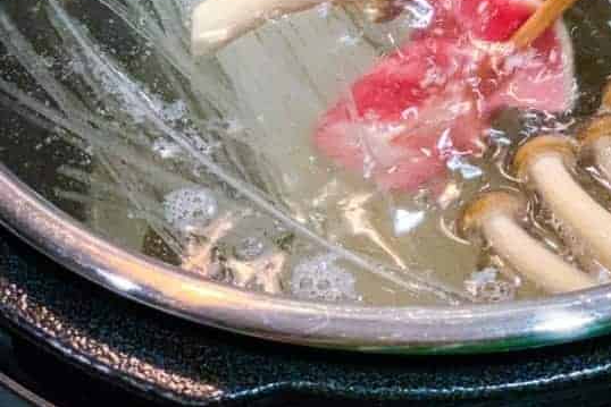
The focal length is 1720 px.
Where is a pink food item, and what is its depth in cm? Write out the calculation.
Pixel: (448, 78)
Edges: (348, 167), (538, 0)
Apparent size = sqrt((538 - 348)^2 + (167 - 0)^2) = 253 px
Actual size: about 6.6 cm
Depth = focal length * actual size / apparent size = 1720 * 6.6 / 253 = 44.9 cm
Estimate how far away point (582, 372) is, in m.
0.352
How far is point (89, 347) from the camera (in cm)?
35.6
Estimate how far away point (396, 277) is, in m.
0.405
